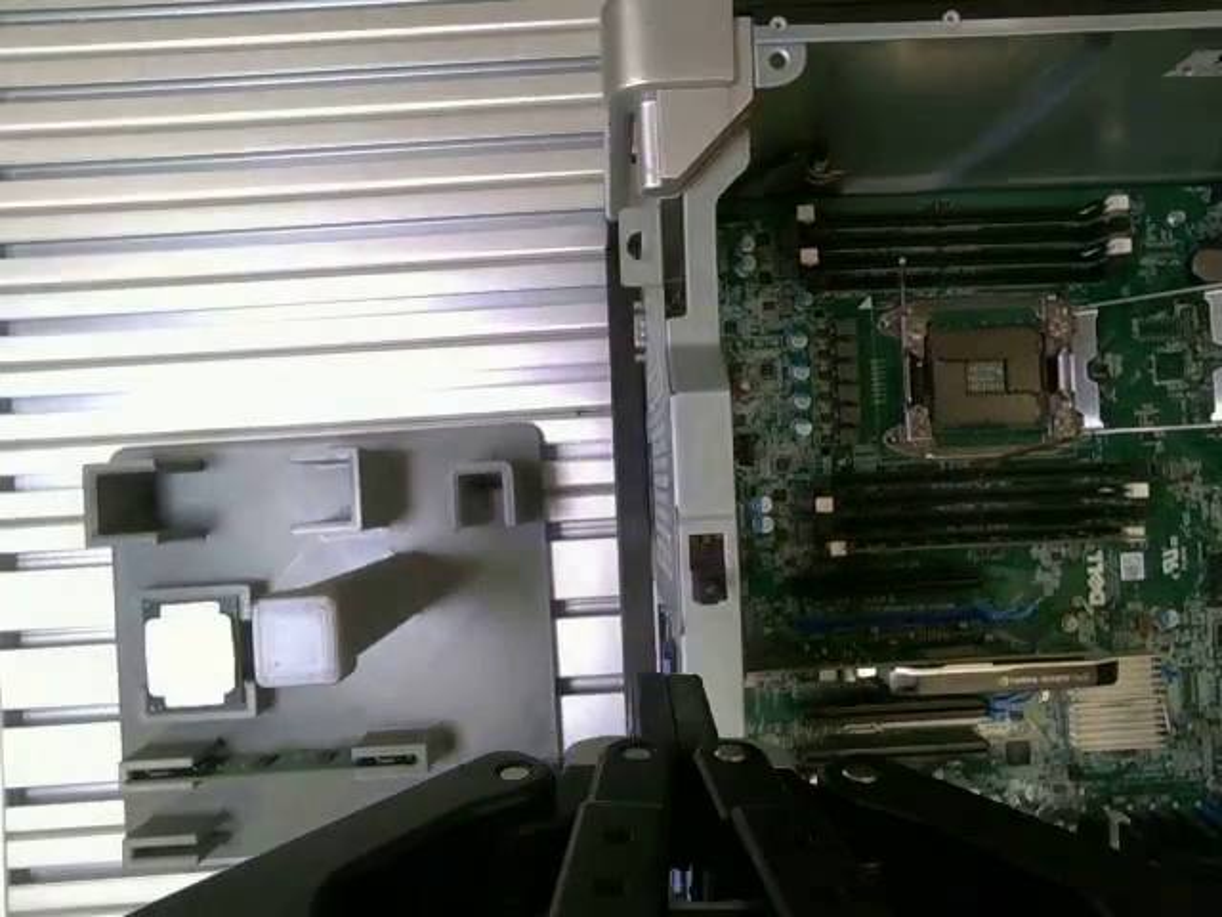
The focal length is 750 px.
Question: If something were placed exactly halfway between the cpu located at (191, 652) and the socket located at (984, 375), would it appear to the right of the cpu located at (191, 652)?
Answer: yes

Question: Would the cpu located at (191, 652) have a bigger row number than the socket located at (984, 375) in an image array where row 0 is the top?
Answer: yes

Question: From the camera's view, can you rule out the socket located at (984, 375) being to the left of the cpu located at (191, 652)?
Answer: yes

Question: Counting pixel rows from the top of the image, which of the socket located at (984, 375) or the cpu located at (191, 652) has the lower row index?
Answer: the socket

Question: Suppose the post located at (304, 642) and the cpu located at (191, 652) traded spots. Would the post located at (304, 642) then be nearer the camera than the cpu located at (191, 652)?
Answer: no

